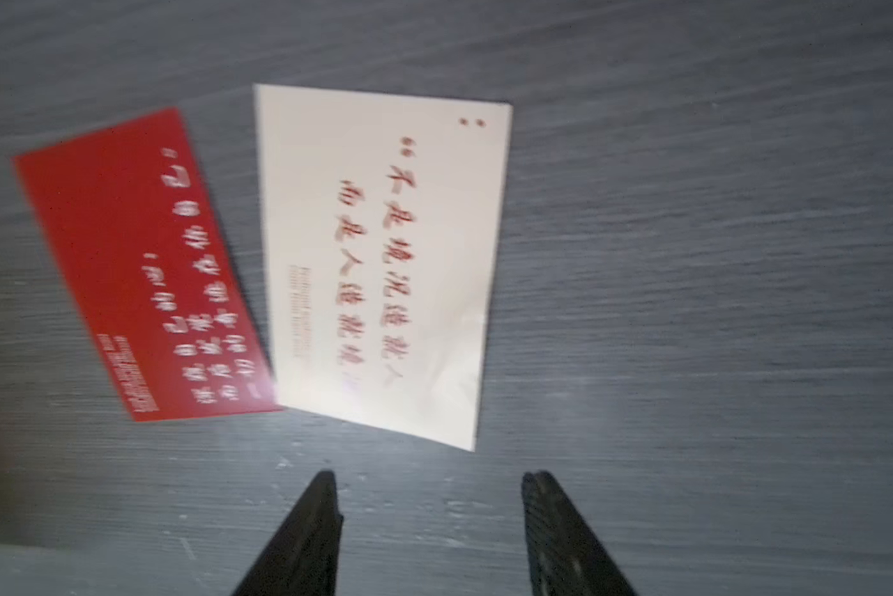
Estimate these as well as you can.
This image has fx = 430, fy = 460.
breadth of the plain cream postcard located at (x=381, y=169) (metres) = 0.100
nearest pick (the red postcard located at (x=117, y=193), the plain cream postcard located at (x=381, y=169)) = plain cream postcard
